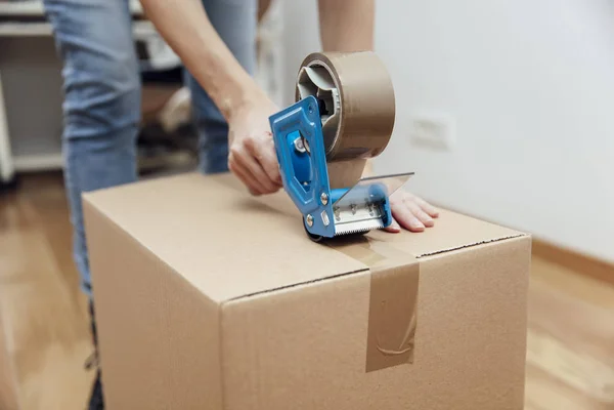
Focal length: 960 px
[INFO] longest extent of the blue tape dispenser handle @ (x=304, y=163) (centimetres): 13.8
[INFO] depth reading for the blue tape dispenser handle @ (x=304, y=163) (centimetres): 101.8
